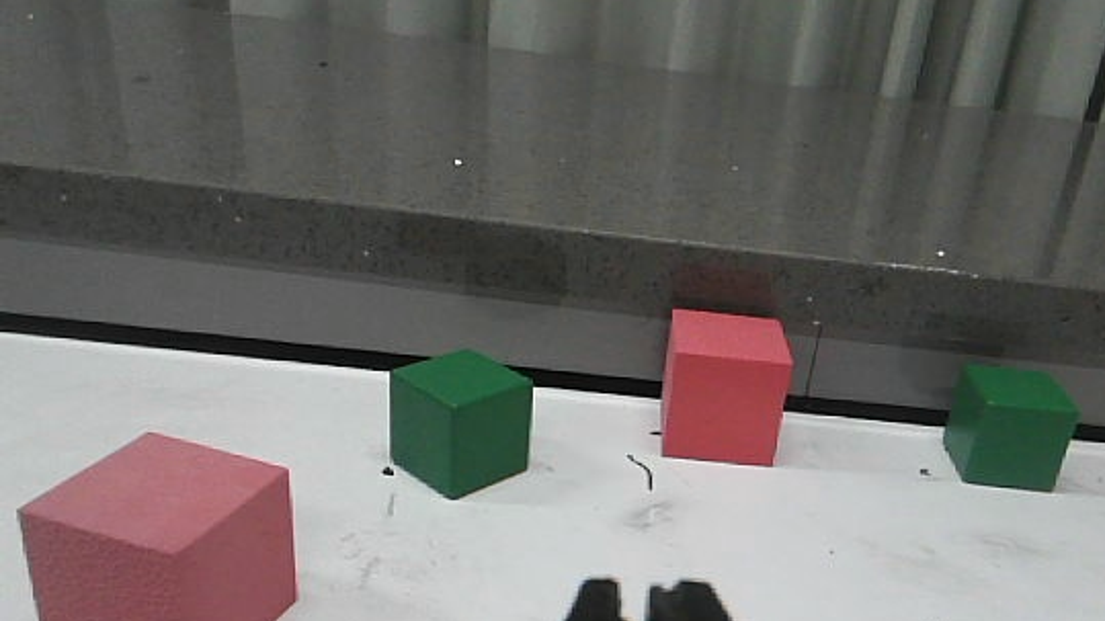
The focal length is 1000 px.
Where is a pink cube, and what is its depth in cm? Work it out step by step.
Pixel: (160, 566)
Opposite edges: (22, 525), (293, 597)
Span in pixels = √((293 - 22)² + (597 - 525)²) = 280 px
True span ≈ 9.2 cm
Depth = focal length · true span / span in pixels = 1000 · 9.2 / 280 = 32.9 cm
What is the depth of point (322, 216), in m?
0.54
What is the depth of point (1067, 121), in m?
1.11
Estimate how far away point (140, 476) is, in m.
0.34
